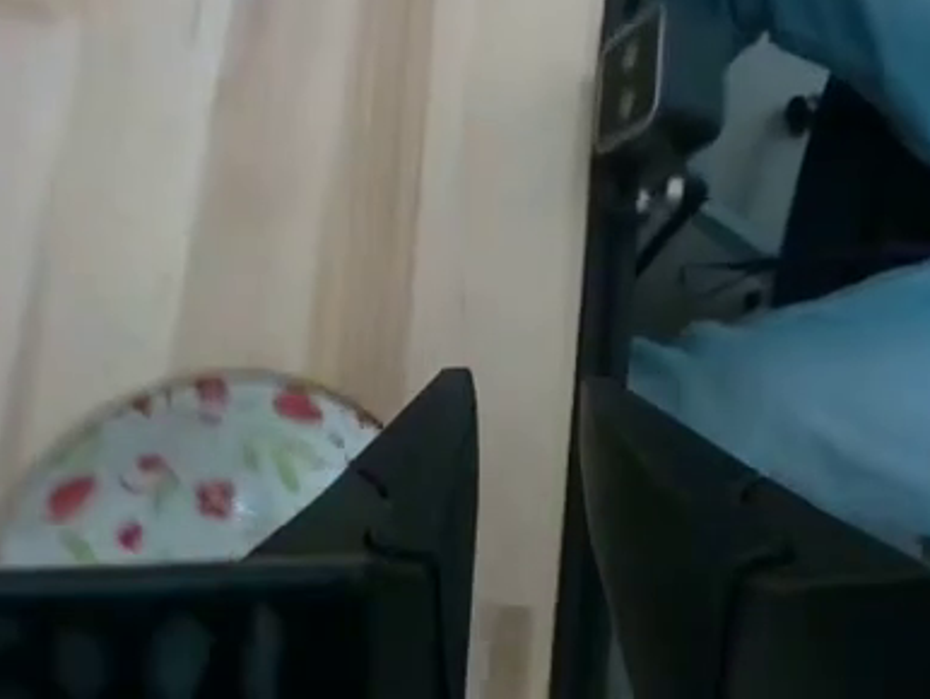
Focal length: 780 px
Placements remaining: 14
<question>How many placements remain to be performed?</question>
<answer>14 placements</answer>
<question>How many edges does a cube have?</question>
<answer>Twelve edges</answer>
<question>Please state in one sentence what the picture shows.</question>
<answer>The picture shows dark gripper jaws above the edge of a pale wooden tabletop, with a round floral-patterned dish on the left and light blue fabric on the right.</answer>
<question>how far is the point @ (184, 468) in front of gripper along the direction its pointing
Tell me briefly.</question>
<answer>11.5 centimetres forward.</answer>
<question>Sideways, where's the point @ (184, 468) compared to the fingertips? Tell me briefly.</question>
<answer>About 10.1 centimetres left, I think.</answer>
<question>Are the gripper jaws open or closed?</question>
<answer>Open, with a gap between them</answer>
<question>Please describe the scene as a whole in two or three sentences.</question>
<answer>A pale wooden surface with visible grain fills the left half of the view, and a white dish decorated with red flowers and green leaves rests on it. Two dark, pointed gripper jaws extend upward from the bottom of the image. Beyond the table edge on the right are light blue fabric, a dark grey device and a shadowed floor area.</answer>
